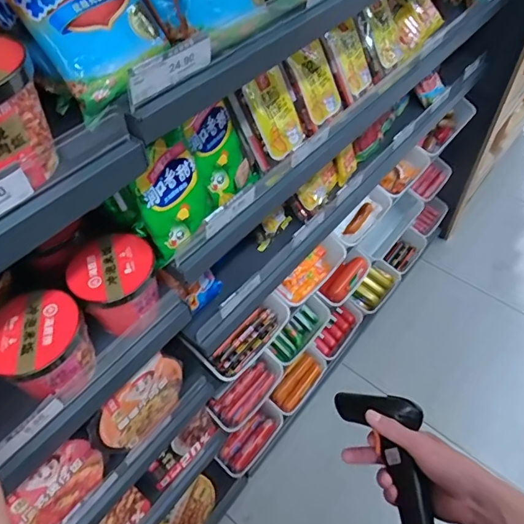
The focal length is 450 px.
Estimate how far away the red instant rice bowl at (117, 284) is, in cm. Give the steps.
Opposite edges: (117, 233), (117, 336)
Physical size ≈ 14.2 cm
Size in pixels = 336 − 233 = 103 px
Distance from the camera = focal length × physical size / size in pixels = 450 × 14.2 / 103 = 62.0 cm
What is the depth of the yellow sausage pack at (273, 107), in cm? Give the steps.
Opposite edges: (259, 75), (292, 153)
Physical size ≈ 13.2 cm
Size in pixels = √((292 − 259)² + (153 − 75)²) = 85 px
Distance from the camera = focal length × physical size / size in pixels = 450 × 13.2 / 85 = 69.9 cm
